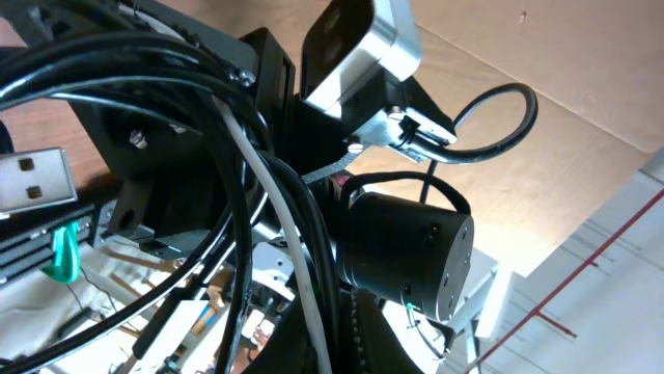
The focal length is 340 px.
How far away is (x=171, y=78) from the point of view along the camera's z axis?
91 millimetres

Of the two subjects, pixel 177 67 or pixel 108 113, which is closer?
pixel 177 67

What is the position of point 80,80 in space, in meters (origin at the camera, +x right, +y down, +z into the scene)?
(-0.061, -0.026, 0.080)

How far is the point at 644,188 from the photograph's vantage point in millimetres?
2473

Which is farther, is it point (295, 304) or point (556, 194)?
point (556, 194)

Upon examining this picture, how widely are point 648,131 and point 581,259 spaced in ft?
8.151

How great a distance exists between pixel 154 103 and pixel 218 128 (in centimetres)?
2.3

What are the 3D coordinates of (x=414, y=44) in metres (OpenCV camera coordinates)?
(0.026, -0.047, 0.109)

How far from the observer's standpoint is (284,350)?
62 mm

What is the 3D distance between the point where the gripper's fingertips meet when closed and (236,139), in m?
0.055

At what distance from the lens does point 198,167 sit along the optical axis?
5.45 inches

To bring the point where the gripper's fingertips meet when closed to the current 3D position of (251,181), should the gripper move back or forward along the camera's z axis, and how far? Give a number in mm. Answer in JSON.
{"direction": "forward", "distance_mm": 20}

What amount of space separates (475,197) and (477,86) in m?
0.283

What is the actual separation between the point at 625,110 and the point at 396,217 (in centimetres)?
85.3

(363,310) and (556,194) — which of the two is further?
(556,194)

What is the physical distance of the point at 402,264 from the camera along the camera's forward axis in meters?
0.162

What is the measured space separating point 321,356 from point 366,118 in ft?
0.234

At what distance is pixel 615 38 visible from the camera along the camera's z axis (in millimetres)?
700

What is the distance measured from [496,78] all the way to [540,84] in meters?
0.095

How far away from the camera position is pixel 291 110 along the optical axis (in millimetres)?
159

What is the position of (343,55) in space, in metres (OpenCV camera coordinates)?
(0.003, -0.042, 0.107)

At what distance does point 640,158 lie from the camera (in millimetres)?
762

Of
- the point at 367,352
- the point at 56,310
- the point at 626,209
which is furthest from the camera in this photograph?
the point at 626,209

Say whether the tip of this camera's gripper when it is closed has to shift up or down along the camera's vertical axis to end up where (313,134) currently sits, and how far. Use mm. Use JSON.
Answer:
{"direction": "up", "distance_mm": 56}

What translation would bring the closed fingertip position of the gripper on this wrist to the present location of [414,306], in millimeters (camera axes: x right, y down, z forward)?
(39, 23, 64)

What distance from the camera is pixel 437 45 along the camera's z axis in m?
0.786

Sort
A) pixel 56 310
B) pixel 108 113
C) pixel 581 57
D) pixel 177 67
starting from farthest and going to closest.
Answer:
1. pixel 56 310
2. pixel 581 57
3. pixel 108 113
4. pixel 177 67
